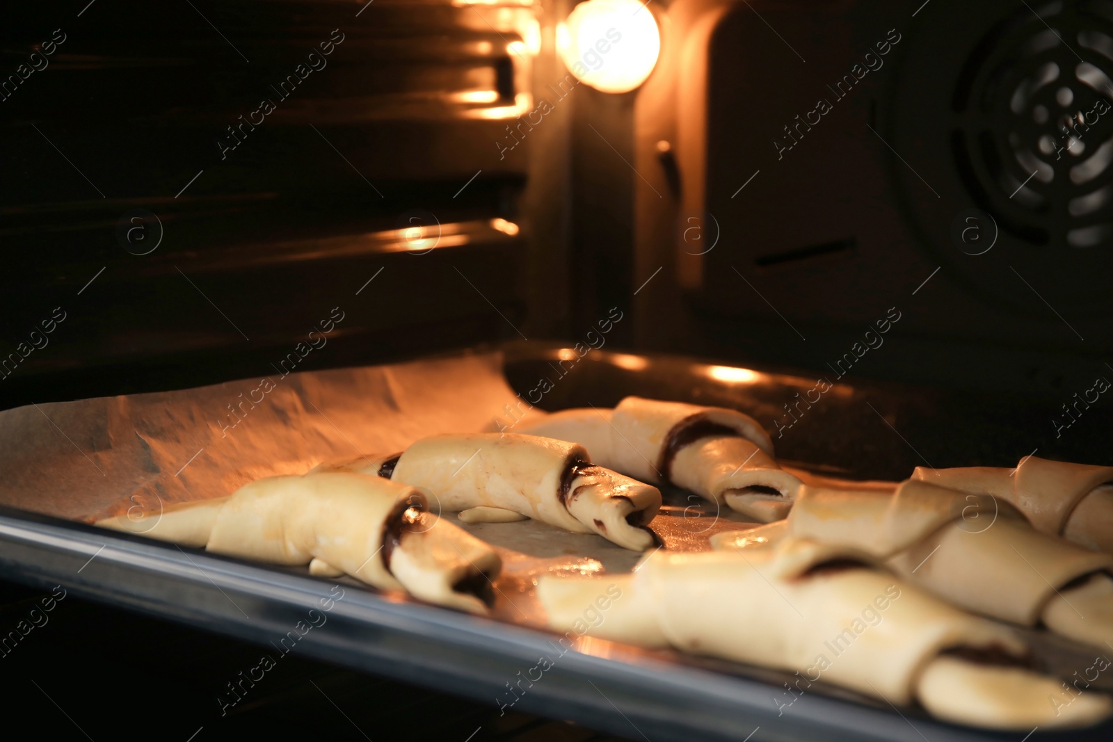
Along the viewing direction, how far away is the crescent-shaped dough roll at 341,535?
Looks like 17.9 in.

